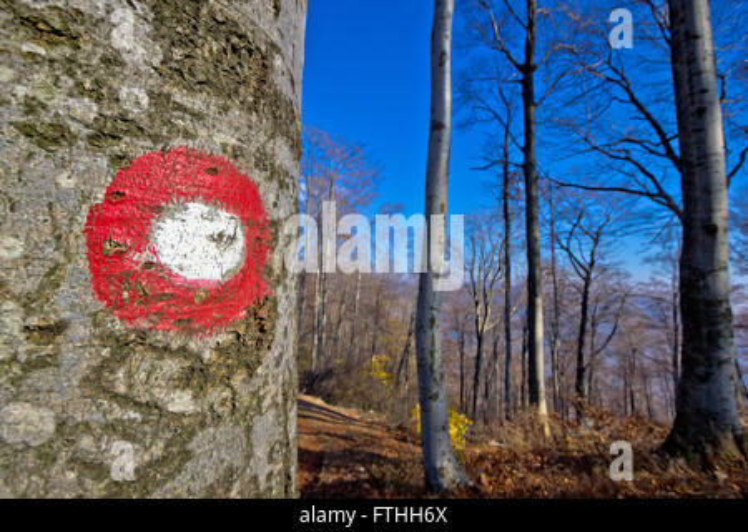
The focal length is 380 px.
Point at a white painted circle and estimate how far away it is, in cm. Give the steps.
Location: (200, 241)
Endpoints: (153, 228), (243, 255)
Span in the image = √((243 - 153)² + (255 - 228)²) = 94 px
Physical span ≈ 5.4 cm
Distance = focal length · physical span / span in the image = 380 · 5.4 / 94 = 21.8 cm
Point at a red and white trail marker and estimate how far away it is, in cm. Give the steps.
Location: (178, 243)
Endpoints: (150, 328), (208, 155)
Span in the image = √((208 - 150)² + (328 - 155)²) = 182 px
Physical span ≈ 10.4 cm
Distance = focal length · physical span / span in the image = 380 · 10.4 / 182 = 21.7 cm
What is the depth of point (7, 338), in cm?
19.8
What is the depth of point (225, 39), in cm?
22.7
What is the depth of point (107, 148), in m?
0.208
